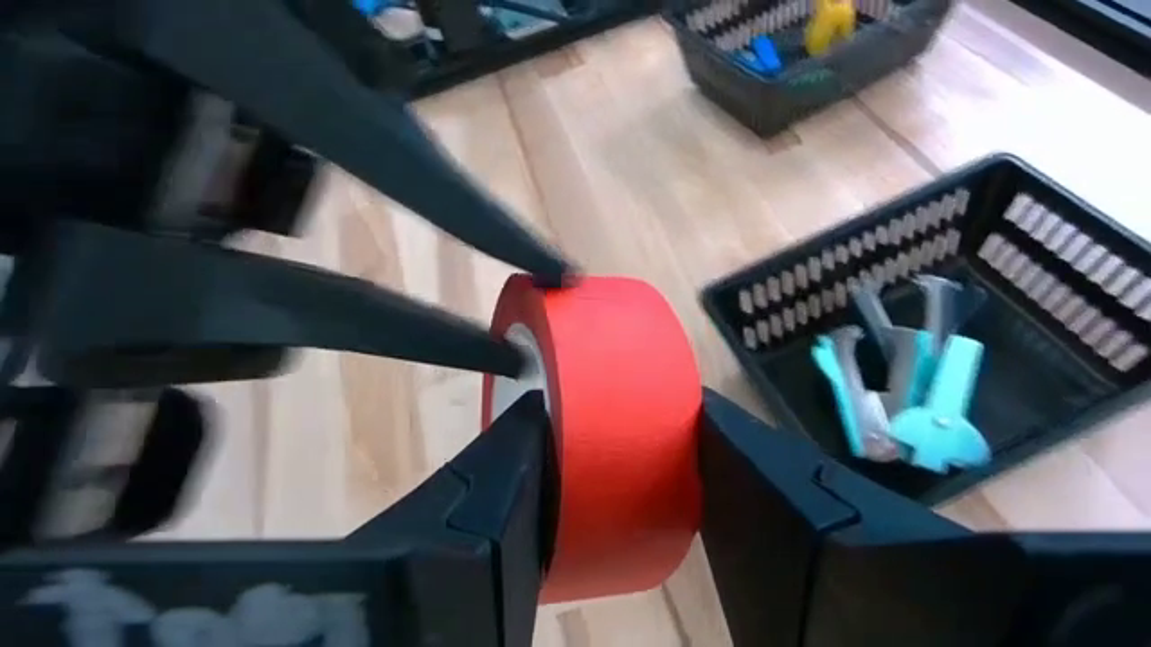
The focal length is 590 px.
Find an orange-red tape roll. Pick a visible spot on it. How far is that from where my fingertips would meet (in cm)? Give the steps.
Where the fingertips would meet: at (629, 420), depth ≈ 10.9 cm
Orange-red tape roll: at (597, 331), depth ≈ 9.4 cm
Forward = object depth - fingertip depth = 9.4 - 10.9 = -1.5 cm
Right of the fingertips ≈ -0.7 cm
Down from the fingertips ≈ -1.7 cm
Straight-line distance = sqrt(forward^2 + right^2 + down^2) = sqrt((-1.5)^2 + (-0.7)^2 + (-1.7)^2) = 2.4 cm
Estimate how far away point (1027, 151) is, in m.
0.32
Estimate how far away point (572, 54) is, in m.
0.48
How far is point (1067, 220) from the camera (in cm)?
23.7
